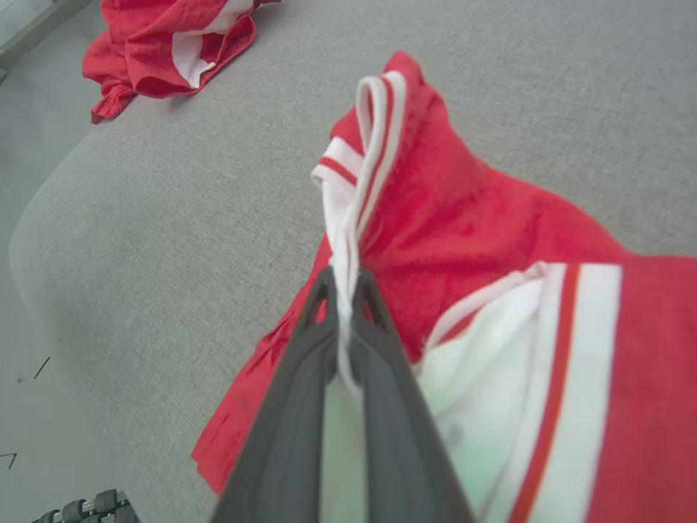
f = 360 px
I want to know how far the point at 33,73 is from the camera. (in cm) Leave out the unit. 212.4
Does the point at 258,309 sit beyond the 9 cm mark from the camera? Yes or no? Yes.
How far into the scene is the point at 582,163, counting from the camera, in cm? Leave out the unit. 17.2
